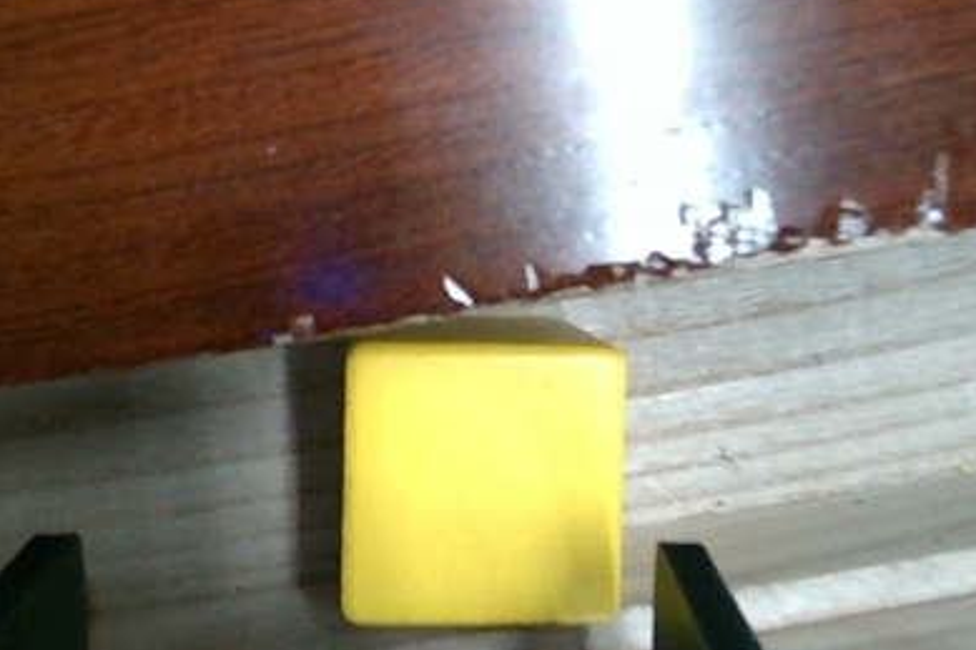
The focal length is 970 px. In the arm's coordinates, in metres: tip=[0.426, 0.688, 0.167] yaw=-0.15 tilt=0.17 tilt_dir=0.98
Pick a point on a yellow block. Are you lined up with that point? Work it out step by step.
Yellow block: pixel (485, 475)
Where the gripper would land: (378, 555)
Offset right in the picture: about 0.018 m
Offset up in the picture: about 0.013 m
Picture right, in the arm's axes = (cos(yaw), sin(yaw)) = (cos(-0.15), sin(-0.15)) = (0.989, -0.149)
Picture up, in the arm's axes = (-sin(yaw), cos(yaw)) = (0.149, 0.989)
Move = offset right * picture right + offset up * picture up = 0.018 * (0.989, -0.149) + 0.013 * (0.149, 0.989) = (0.020, 0.010) m
New position = tip + move = (0.426, 0.688) + (0.020, 0.010) = (0.446, 0.698) m
Distance to move = sqrt(0.020^2 + 0.010^2) = 0.022 m
Lined up (within 0.02 m)? 0.022 >= 0.02, so no
